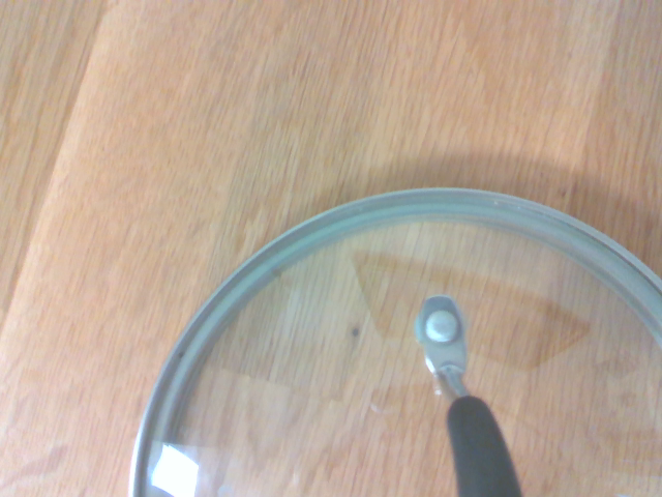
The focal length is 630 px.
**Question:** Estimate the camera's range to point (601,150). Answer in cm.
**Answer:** roughly 19.9 cm

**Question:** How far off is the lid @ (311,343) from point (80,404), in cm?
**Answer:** roughly 7.2 cm

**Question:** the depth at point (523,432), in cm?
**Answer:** roughly 19.0 cm

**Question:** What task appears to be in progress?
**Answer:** The camera appears to be viewing a glass lid, possibly in order to grasp it, although no action is visible.

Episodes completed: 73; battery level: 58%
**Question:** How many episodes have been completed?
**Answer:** A total of 73 episodes have been completed.

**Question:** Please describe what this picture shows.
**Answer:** A round, transparent glass lid with a metal rim and a dark handle rests on a light brown wooden surface.

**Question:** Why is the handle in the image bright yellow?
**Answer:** It is not yellow; it is dark grey or black.

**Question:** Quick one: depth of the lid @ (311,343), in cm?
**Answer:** roughly 19.2 cm

